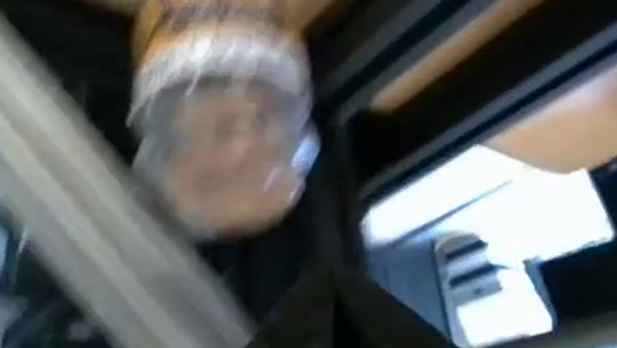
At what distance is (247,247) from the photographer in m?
0.138

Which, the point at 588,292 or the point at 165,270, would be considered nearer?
the point at 165,270

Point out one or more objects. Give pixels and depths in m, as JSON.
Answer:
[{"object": "small jar", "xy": [232, 141], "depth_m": 0.115}]

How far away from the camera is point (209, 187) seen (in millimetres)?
116

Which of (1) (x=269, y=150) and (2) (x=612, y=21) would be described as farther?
(2) (x=612, y=21)

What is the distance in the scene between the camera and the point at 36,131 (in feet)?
0.393

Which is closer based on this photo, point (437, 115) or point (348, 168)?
point (348, 168)

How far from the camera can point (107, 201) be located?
0.121 m

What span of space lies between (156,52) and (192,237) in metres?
0.043

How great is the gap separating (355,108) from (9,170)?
9.4 centimetres

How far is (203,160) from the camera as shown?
0.114 metres

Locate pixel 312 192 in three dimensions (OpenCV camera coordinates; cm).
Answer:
(0.1, 0.5, 14.1)

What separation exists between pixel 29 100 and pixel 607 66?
163 mm

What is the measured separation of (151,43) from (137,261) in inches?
1.89

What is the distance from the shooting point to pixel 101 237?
11.9 cm

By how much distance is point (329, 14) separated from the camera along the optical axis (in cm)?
15.5

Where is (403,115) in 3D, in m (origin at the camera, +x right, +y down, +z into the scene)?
(0.034, -0.021, 0.202)

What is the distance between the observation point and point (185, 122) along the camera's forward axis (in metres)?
0.114
